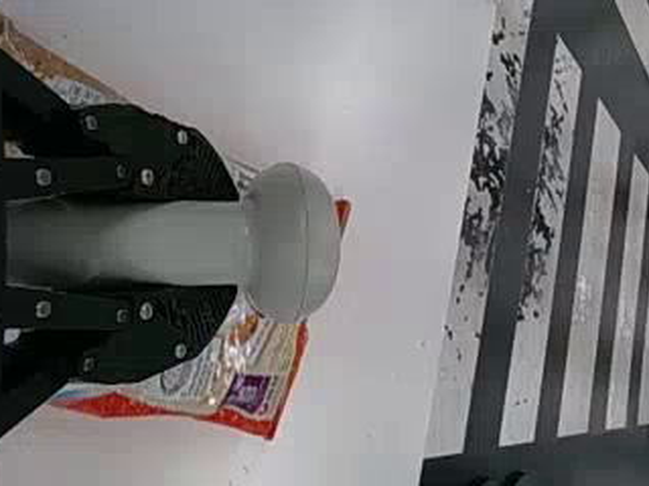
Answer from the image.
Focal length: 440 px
I'm checking: the spot at (635, 39) further than 8.5 ft from the camera? Answer yes or no.
=> yes
Could you check which is nearer to the camera, the spot at (370, 231) or the spot at (518, 280)?
=> spot at (370, 231)
Could you check if the spot at (441, 442) is closer to the camera than 2.4 ft? Answer yes or no.
=> no
